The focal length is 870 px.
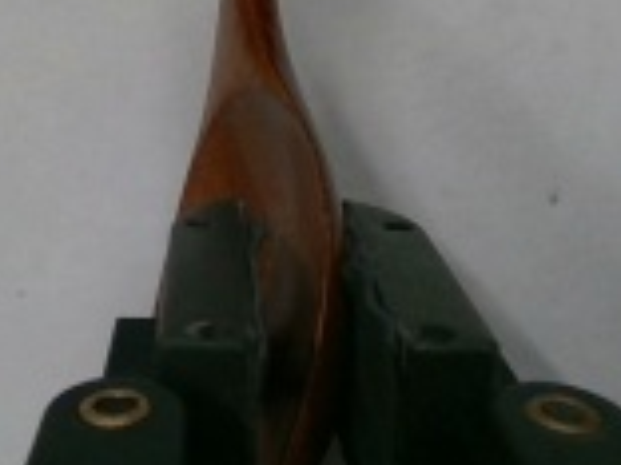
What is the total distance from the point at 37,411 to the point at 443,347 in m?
0.064

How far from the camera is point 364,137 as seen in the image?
0.129m

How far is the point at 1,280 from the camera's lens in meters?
0.122

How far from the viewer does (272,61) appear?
11.2 cm

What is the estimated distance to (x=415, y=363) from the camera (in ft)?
0.242

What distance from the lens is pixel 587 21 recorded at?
5.30 inches

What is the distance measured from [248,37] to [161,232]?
3.0 cm

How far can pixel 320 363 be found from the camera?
88 mm

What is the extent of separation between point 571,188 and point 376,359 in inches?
2.19

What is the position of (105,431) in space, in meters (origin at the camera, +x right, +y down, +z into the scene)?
(-0.016, 0.015, 0.066)

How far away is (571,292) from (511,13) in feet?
0.148

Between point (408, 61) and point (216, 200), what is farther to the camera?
point (408, 61)

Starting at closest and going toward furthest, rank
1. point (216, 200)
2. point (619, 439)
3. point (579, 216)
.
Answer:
point (619, 439), point (216, 200), point (579, 216)

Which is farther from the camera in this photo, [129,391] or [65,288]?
[65,288]

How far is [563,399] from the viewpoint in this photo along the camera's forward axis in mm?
74

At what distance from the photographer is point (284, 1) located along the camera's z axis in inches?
5.47

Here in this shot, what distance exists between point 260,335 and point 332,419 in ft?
0.058

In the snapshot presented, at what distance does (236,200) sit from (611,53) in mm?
65

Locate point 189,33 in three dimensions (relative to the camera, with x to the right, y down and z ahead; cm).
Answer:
(-2.0, -3.2, 13.8)

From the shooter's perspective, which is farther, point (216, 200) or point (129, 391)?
point (216, 200)

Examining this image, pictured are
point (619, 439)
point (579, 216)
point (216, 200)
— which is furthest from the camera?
point (579, 216)

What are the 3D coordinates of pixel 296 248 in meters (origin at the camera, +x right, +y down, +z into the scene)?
(-0.002, 0.002, 0.094)

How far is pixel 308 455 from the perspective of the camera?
0.088 meters
